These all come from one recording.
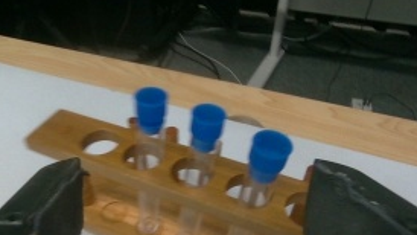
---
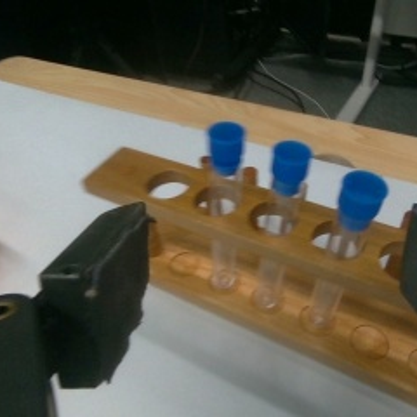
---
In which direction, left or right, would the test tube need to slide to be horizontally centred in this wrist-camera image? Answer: left
